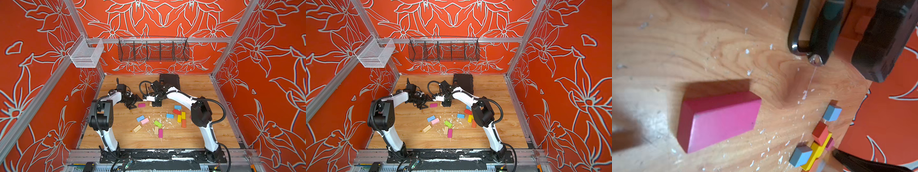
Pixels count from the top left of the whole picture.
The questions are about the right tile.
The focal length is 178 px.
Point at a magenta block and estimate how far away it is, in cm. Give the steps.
Position in the image: (719, 121)
Opposite edges: (716, 95), (721, 141)
Size in pixels = √((721 - 716)² + (141 - 95)²) = 46 px
Actual size ≈ 3.0 cm
Distance = focal length · actual size / size in pixels = 178 · 3.0 / 46 = 11.6 cm
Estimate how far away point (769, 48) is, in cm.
14.1
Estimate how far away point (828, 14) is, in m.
0.162
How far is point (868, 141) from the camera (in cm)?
70.0
